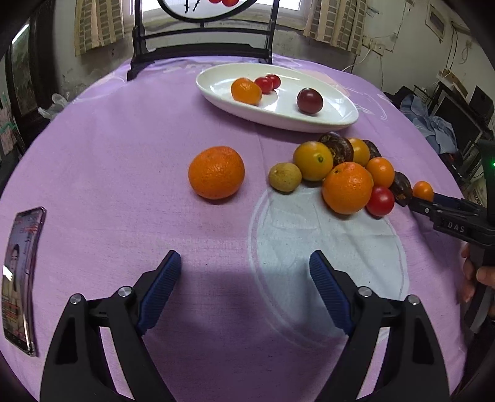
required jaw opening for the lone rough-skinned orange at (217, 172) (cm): 4.3
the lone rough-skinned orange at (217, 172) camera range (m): 0.131
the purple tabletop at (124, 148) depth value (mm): 176
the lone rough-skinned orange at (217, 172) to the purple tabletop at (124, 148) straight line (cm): 13.1
